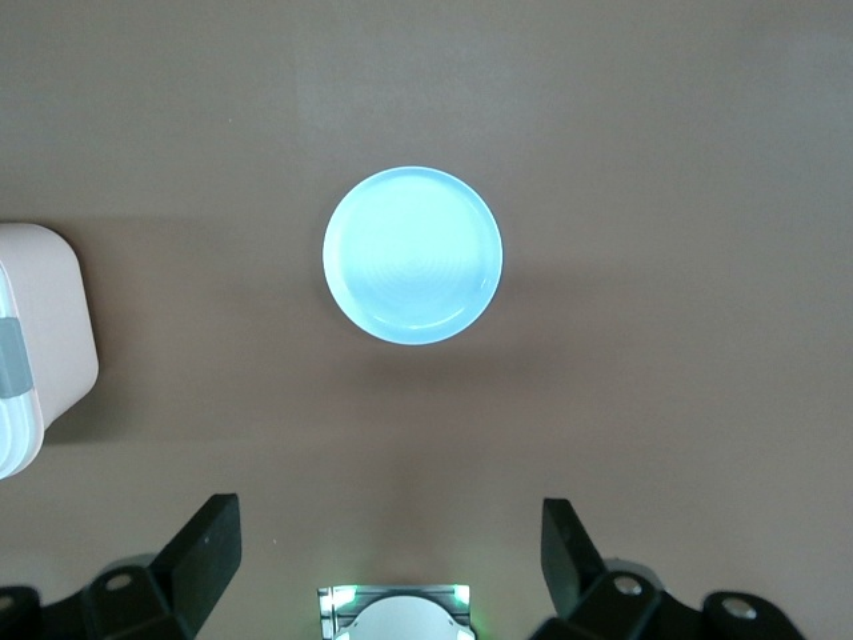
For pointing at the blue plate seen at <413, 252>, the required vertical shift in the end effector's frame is up.
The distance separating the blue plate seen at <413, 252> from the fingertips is 403 millimeters.
